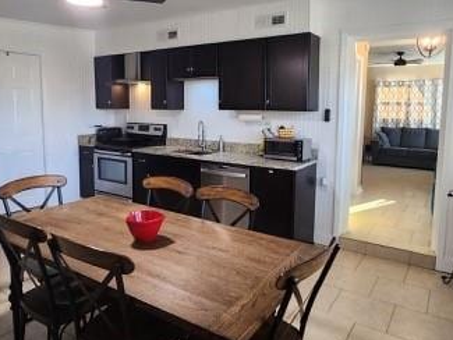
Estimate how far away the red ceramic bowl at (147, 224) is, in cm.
196.7
